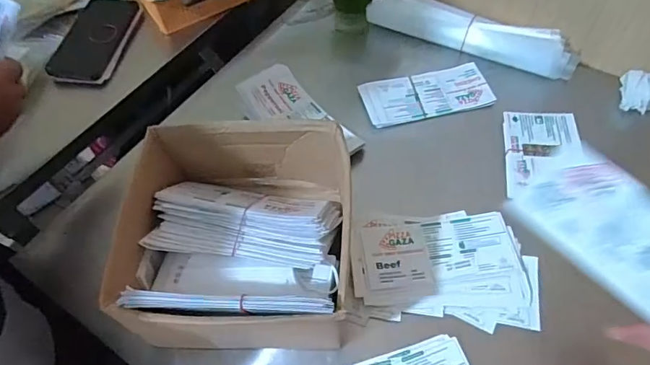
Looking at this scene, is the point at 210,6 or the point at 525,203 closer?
the point at 525,203

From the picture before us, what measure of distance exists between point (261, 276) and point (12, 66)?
1.075 feet

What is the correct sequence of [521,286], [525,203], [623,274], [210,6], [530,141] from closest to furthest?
[623,274] < [525,203] < [521,286] < [530,141] < [210,6]

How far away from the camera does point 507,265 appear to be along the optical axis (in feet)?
1.452

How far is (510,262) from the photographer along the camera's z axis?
0.444 m

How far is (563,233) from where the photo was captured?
0.372m

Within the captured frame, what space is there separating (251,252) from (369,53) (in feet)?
1.312

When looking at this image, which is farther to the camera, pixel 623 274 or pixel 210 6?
pixel 210 6

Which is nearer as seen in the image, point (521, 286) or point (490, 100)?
point (521, 286)

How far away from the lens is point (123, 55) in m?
0.663

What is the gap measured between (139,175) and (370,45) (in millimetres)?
406

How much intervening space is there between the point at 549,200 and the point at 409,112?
0.220m

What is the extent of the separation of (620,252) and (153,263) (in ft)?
1.295

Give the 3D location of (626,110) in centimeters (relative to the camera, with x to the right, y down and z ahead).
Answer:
(35.5, -8.5, 53.5)

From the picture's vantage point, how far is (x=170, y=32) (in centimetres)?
66.4

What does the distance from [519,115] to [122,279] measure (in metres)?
0.457

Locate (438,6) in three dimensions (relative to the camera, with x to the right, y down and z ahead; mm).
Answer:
(152, -236, 609)

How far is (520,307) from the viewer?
424 millimetres

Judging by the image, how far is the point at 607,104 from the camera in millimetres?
567

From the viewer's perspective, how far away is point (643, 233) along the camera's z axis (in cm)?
34.2

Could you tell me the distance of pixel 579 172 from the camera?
1.221 feet

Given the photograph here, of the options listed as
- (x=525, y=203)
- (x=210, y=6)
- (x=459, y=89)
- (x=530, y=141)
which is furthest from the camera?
(x=210, y=6)

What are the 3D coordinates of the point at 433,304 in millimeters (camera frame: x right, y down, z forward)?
(103, 115, 431)
